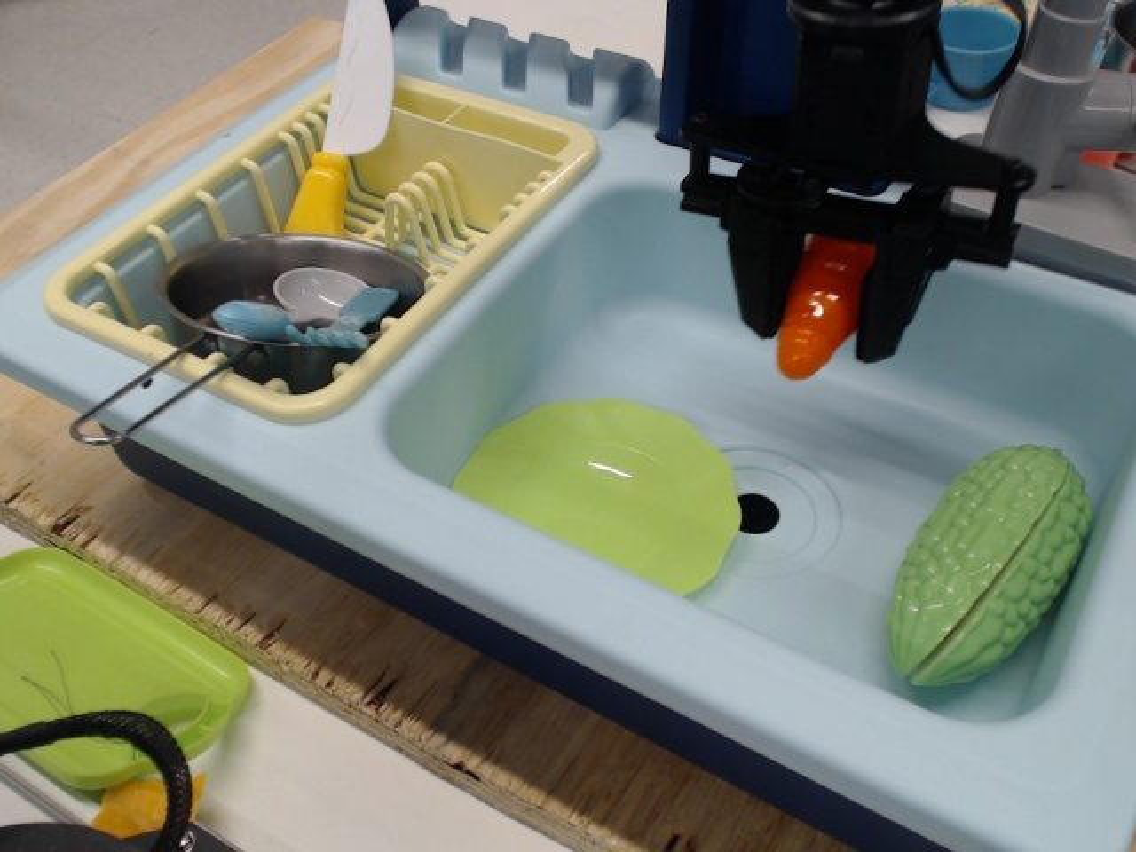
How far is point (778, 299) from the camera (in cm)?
35.4
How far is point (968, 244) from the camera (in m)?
0.309
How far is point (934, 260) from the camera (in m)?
0.317
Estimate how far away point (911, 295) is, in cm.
31.8
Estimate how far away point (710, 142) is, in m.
0.327
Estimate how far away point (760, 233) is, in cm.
32.9
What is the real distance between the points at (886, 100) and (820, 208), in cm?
4.3
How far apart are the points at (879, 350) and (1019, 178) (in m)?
0.067
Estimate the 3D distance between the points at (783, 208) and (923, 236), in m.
0.045
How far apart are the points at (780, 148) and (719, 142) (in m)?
0.019
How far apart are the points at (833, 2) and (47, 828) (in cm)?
28.6
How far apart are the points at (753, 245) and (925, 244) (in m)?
0.052
